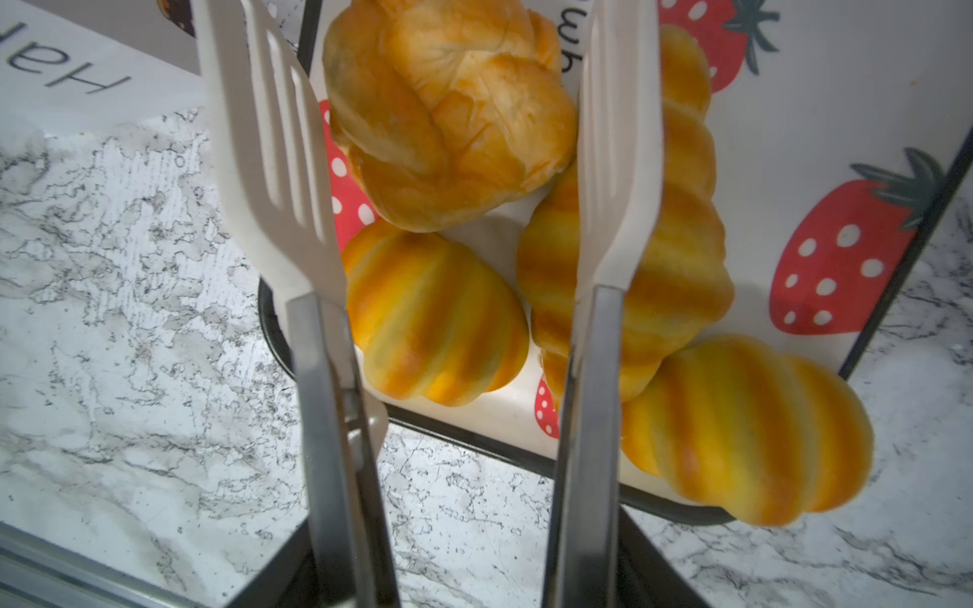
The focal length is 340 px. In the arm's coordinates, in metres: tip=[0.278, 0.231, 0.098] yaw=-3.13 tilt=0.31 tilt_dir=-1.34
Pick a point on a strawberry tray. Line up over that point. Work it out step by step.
Strawberry tray: at (843, 105)
Where the gripper would land: (476, 399)
Error right in the picture ≈ 0.152 m
Error up in the picture ≈ 0.114 m
Picture right, in the arm's axes = (cos(yaw), sin(yaw)) = (cos(-3.13), sin(-3.13)) = (-1.000, -0.012)
Picture up, in the arm's axes = (-sin(yaw), cos(yaw)) = (0.012, -1.000)
Move = error right * picture right + error up * picture up = 0.152 * (-1.000, -0.012) + 0.114 * (0.012, -1.000) = (-0.151, -0.116) m
New position = tip + move = (0.278, 0.231) + (-0.151, -0.116) = (0.127, 0.115) m
Length of the move = sqrt((-0.151)^2 + (-0.116)^2) = 0.190 m
Already lined up (within 0.02 m)? 0.190 >= 0.02, so no
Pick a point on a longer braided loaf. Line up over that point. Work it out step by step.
Longer braided loaf: at (679, 237)
Where the gripper would land: (476, 399)
Error right in the picture ≈ 0.068 m
Error up in the picture ≈ 0.064 m
Picture right, in the arm's axes = (cos(yaw), sin(yaw)) = (cos(-3.13), sin(-3.13)) = (-1.000, -0.012)
Picture up, in the arm's axes = (-sin(yaw), cos(yaw)) = (0.012, -1.000)
Move = error right * picture right + error up * picture up = 0.068 * (-1.000, -0.012) + 0.064 * (0.012, -1.000) = (-0.067, -0.065) m
New position = tip + move = (0.278, 0.231) + (-0.067, -0.065) = (0.211, 0.166) m
Length of the move = sqrt((-0.067)^2 + (-0.065)^2) = 0.093 m
Already lined up (within 0.02 m)? 0.093 >= 0.02, so no
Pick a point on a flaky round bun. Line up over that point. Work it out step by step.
Flaky round bun: at (447, 105)
Where the gripper would land: (476, 399)
Error right in the picture ≈ -0.009 m
Error up in the picture ≈ 0.105 m
Picture right, in the arm's axes = (cos(yaw), sin(yaw)) = (cos(-3.13), sin(-3.13)) = (-1.000, -0.012)
Picture up, in the arm's axes = (-sin(yaw), cos(yaw)) = (0.012, -1.000)
Move = error right * picture right + error up * picture up = -0.009 * (-1.000, -0.012) + 0.105 * (0.012, -1.000) = (0.010, -0.105) m
New position = tip + move = (0.278, 0.231) + (0.010, -0.105) = (0.288, 0.126) m
Length of the move = sqrt(0.010^2 + (-0.105)^2) = 0.105 m
Already lined up (within 0.02 m)? 0.105 >= 0.02, so no
